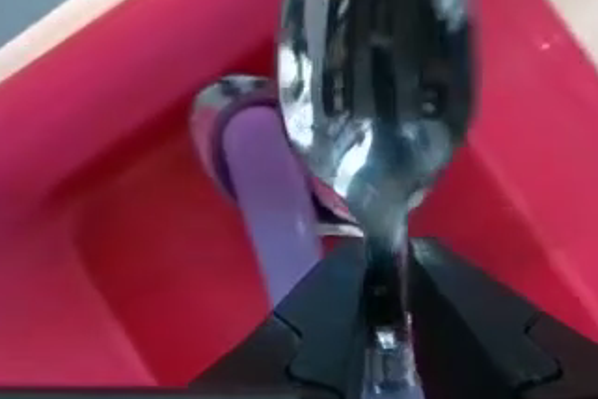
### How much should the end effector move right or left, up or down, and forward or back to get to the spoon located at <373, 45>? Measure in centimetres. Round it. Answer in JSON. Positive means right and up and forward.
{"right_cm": 0, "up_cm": 4, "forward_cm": -1}

